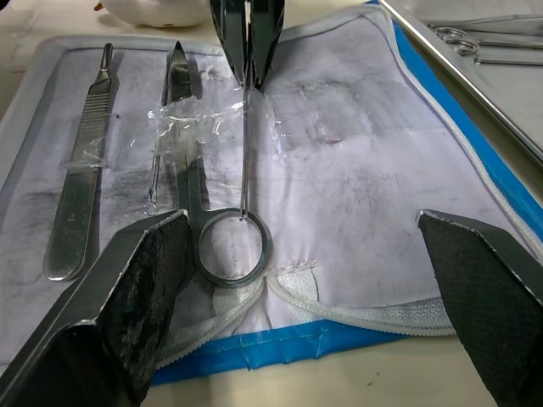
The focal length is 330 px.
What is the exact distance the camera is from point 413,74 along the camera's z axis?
0.158 meters

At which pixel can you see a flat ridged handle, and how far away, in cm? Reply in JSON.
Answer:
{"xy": [81, 186], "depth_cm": 10.6}

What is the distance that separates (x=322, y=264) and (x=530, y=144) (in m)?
0.104

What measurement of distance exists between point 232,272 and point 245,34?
0.357 feet

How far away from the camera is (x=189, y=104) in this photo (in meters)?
0.133

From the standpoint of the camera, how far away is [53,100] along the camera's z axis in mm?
134

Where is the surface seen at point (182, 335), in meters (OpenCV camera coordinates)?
(-0.021, 0.033, 0.080)

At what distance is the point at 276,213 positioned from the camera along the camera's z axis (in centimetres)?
10.6

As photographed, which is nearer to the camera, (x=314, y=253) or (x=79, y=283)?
(x=79, y=283)

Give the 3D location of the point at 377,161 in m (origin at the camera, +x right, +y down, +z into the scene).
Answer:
(0.038, -0.013, 0.117)

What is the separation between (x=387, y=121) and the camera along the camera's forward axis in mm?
130

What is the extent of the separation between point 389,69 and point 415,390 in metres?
0.131

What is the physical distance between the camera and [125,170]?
114mm

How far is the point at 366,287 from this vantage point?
90 millimetres

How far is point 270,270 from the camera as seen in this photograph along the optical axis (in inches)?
3.70

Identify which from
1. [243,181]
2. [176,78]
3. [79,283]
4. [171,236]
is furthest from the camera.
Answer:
[176,78]

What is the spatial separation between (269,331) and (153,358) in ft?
0.091

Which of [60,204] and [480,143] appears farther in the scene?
[480,143]
